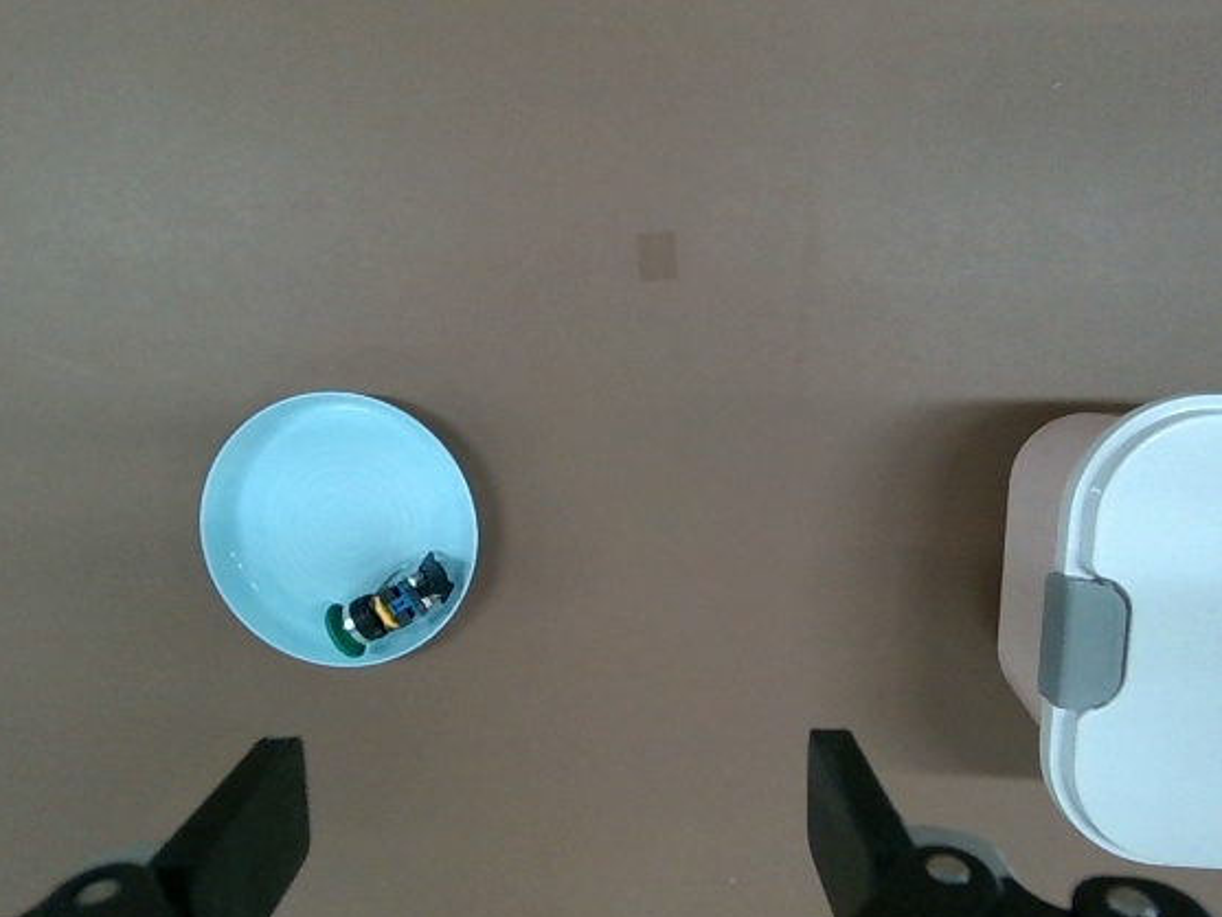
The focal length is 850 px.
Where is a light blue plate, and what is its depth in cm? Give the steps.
Location: (330, 494)
Endpoints: (200, 529), (477, 529)
Span in the image = 477 - 200 = 277 px
Physical span ≈ 18.5 cm
Depth = focal length * physical span / span in the image = 850 * 18.5 / 277 = 56.8 cm
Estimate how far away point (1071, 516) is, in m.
0.402
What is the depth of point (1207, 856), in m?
0.411
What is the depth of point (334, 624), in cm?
55.0
